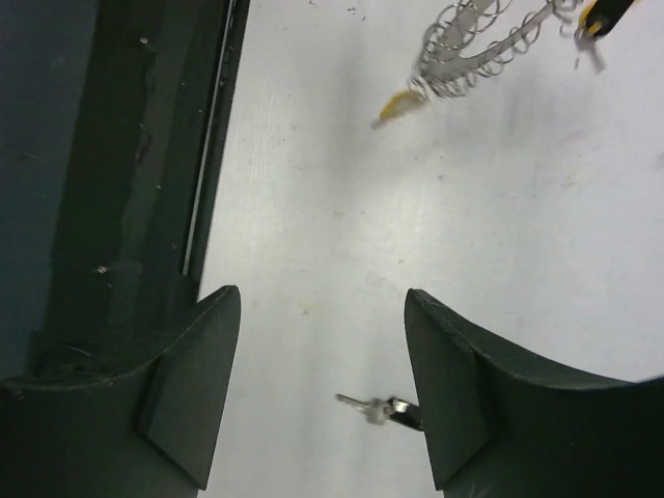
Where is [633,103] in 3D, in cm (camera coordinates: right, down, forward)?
(30.7, -14.6, 40.9)

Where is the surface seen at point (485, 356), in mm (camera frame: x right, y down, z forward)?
(32, 22, 83)

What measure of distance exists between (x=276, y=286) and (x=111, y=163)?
0.698 ft

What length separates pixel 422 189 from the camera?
40.7 centimetres

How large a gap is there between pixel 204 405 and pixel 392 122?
36.2 cm

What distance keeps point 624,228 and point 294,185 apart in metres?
0.330

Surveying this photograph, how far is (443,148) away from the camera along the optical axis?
410 millimetres

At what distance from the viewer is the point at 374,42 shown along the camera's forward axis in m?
0.421

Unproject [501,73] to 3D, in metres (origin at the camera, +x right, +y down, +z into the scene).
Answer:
(0.176, -0.179, 0.415)

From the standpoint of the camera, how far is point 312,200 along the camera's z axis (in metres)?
0.409

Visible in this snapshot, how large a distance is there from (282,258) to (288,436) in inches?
6.72

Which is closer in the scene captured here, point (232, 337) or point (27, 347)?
point (232, 337)

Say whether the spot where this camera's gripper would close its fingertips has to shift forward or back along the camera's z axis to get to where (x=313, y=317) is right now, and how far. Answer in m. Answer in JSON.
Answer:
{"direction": "forward", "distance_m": 0.250}

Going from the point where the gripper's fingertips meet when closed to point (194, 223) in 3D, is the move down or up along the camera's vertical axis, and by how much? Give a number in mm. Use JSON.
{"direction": "up", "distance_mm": 43}

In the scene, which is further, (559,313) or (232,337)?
(559,313)

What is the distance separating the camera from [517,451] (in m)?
0.066

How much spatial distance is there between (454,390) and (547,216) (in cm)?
36.7

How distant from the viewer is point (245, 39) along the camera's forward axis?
0.424 m

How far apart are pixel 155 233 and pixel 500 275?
345mm

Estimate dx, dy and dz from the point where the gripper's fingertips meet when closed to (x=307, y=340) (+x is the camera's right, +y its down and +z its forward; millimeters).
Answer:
(-19, 72, 248)

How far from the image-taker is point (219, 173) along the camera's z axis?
41.3 centimetres

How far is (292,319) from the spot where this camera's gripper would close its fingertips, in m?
0.258

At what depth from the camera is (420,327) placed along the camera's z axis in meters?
0.125

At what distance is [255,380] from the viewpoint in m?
0.396
